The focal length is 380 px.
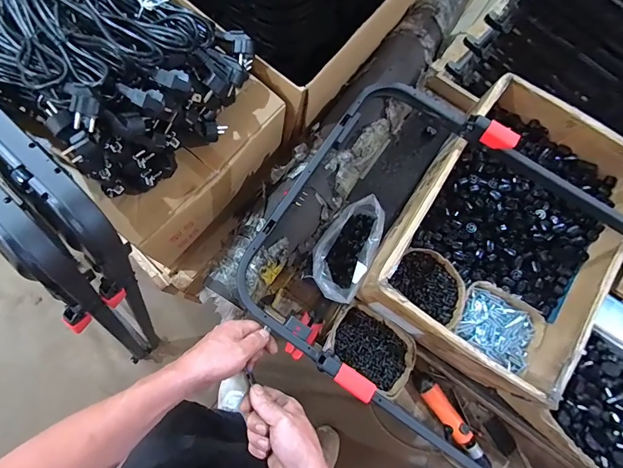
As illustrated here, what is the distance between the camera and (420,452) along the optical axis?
136.0cm

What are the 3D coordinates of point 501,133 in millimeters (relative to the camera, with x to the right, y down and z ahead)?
(315, -172, 661)

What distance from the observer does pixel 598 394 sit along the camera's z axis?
2.594 ft

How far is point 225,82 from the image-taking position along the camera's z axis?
20.58 inches

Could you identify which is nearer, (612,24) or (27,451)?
(27,451)

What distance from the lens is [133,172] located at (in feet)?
1.683

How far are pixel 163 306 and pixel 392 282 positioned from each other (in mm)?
689

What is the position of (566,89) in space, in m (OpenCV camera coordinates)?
(1.130, -0.652, 1.777)

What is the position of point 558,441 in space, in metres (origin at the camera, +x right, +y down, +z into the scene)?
(0.427, 0.361, 0.722)

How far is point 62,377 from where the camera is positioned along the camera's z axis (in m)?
1.336

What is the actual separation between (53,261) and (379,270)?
51.0 cm

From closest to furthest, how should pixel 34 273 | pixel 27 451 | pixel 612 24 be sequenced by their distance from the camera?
1. pixel 27 451
2. pixel 34 273
3. pixel 612 24

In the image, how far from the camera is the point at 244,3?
580mm

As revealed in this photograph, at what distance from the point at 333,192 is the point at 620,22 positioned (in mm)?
1217

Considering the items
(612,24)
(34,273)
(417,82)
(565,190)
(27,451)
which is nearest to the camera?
(27,451)

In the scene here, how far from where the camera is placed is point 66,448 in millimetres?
392

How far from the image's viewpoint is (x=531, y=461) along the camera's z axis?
84.6cm

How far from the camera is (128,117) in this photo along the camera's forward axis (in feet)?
1.439

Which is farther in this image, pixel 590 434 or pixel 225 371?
pixel 590 434

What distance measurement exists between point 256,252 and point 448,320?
40.6 centimetres

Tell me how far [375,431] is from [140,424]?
1.180 m

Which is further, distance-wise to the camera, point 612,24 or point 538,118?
point 612,24

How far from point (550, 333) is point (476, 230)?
0.228 metres
